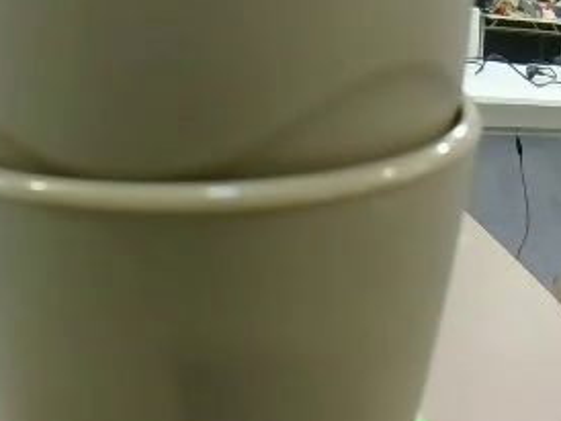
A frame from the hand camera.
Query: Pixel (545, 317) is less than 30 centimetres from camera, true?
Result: no
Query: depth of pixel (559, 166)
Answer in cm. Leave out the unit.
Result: 420.1
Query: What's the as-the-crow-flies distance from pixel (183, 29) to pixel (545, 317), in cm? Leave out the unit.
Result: 64.6
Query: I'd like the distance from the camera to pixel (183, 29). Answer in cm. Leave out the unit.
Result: 6.4
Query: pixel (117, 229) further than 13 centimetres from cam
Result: no
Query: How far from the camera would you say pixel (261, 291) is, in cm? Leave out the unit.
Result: 7.4
